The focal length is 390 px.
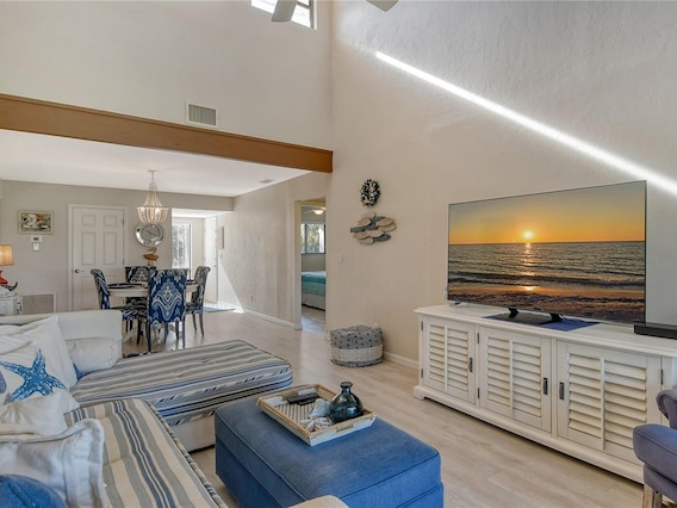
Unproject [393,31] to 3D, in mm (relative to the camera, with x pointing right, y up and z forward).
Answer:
(626, 2491, 4400)

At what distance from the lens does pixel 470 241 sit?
3.16 meters

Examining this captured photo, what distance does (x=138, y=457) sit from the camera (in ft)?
4.99

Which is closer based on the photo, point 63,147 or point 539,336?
point 539,336

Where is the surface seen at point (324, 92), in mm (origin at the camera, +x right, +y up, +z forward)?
(-174, 2113, 5164)

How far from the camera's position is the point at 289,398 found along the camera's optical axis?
2.03 metres

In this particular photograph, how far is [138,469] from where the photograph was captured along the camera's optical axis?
1.44m

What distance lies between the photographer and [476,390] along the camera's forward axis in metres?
2.85

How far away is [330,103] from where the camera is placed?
17.1ft

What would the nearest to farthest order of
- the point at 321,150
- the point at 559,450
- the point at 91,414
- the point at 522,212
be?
the point at 91,414 < the point at 559,450 < the point at 522,212 < the point at 321,150

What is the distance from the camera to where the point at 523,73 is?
3.14 m

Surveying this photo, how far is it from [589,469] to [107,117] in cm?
455

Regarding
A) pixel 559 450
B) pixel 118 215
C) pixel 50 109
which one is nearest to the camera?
pixel 559 450

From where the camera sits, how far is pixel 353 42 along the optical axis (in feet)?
16.2

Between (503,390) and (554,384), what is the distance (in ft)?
1.24

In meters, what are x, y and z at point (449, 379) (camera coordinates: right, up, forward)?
(0.87, -0.98, 3.05)

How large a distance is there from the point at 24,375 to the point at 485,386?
2.66m

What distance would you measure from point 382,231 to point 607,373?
268cm

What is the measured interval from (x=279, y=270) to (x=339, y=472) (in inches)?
203

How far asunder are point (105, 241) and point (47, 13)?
168 inches

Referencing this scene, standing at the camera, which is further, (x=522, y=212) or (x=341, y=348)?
(x=341, y=348)

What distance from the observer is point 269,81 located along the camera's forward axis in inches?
183
